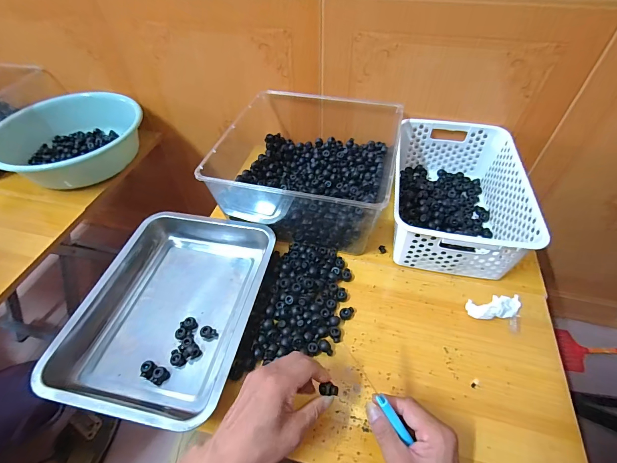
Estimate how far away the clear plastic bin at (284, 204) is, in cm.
62.0
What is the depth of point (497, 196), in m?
0.516
